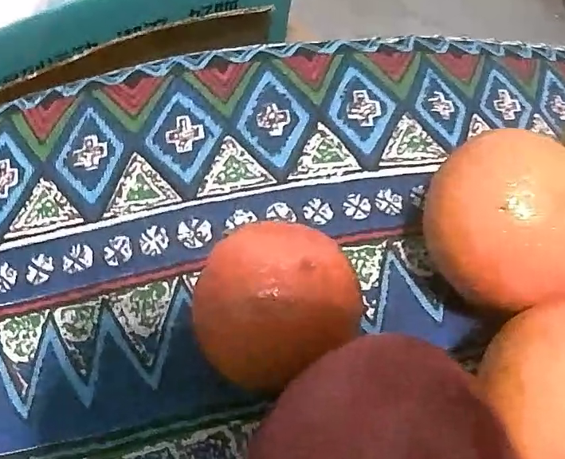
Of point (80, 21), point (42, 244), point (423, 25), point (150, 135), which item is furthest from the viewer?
point (423, 25)

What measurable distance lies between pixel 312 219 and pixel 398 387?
0.099 metres

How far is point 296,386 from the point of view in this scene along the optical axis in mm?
98

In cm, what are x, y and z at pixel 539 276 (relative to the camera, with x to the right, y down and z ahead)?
(7.7, 1.1, 13.2)

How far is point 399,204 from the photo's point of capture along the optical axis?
18.6 cm

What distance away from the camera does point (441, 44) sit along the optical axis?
220 millimetres

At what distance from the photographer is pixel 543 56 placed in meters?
0.230

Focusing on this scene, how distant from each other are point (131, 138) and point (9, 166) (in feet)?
0.166

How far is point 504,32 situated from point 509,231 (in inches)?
41.81

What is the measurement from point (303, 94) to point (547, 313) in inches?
4.94

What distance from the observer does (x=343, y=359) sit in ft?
0.317

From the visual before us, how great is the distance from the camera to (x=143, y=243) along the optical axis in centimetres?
16.7

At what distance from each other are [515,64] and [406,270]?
13.3 cm

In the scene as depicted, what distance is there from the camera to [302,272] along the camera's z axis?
122mm

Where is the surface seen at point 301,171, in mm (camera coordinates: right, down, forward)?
(7, -22, 186)

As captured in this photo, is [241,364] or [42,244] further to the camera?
[42,244]

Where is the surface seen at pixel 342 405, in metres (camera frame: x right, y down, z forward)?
(0.011, 0.032, 0.086)

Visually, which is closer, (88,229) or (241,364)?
(241,364)

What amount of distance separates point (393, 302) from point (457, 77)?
4.56 inches

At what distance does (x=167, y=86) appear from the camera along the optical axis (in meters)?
0.192

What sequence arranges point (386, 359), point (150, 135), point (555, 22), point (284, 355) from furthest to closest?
point (555, 22), point (150, 135), point (284, 355), point (386, 359)

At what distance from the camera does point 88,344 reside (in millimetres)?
147

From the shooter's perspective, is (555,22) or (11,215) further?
(555,22)
